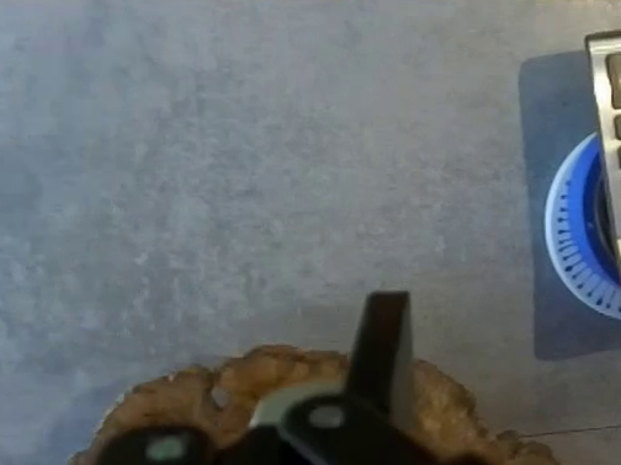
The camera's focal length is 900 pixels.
what is distance of pixel (x=97, y=369) to the camera Approx. 44.3 cm.
I'd like to know the distance between pixel (x=365, y=206) and the blue disc at (x=571, y=224). Approx. 10.1 cm.
What's the distance to pixel (x=153, y=158) from the camera position? Approx. 43.4 cm.
Estimate depth: pixel (x=107, y=224). Approx. 43.7 cm.
Distance of the blue disc at (x=571, y=224) from the lens? Approx. 42.8 cm.
How far from the camera would you say pixel (x=263, y=21) is? Approx. 42.9 cm.
